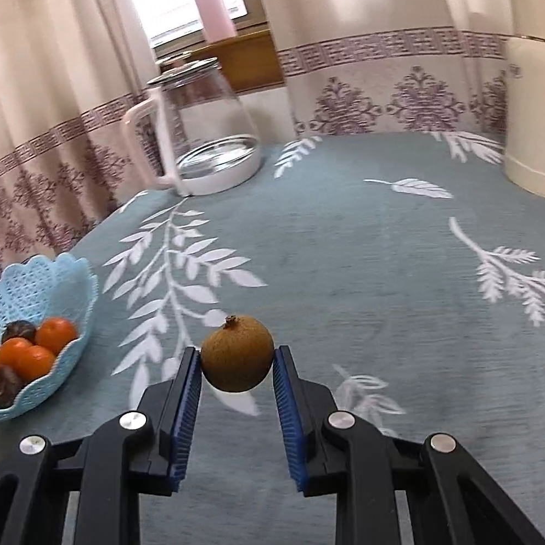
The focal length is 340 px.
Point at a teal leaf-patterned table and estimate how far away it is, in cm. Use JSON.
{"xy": [377, 259], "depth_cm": 27.2}
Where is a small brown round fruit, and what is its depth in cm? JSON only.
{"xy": [237, 353], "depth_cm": 11.3}
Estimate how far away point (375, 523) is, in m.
0.043
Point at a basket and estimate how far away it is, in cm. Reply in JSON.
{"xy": [59, 276], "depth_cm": 33.4}
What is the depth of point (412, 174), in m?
0.369
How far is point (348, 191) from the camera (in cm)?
37.5
